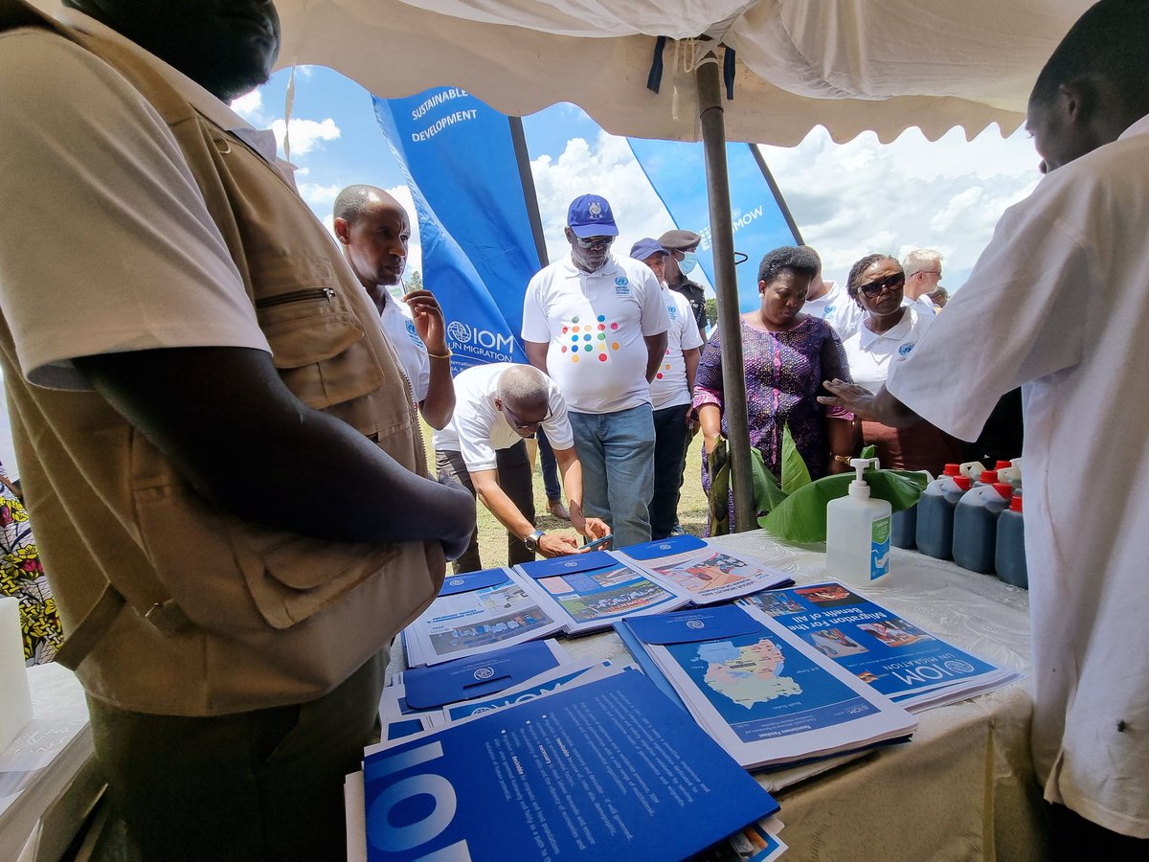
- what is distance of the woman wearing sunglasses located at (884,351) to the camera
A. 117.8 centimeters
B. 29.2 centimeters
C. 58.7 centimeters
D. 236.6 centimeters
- D
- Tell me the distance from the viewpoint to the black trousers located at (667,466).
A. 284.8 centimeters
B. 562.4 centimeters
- A
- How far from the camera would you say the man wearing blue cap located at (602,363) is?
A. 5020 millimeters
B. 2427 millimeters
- B
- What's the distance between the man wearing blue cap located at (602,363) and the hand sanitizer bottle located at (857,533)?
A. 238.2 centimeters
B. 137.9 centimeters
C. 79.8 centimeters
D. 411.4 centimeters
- B
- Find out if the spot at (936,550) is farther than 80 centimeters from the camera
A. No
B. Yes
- B
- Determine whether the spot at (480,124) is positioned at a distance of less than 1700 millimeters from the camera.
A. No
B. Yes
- A
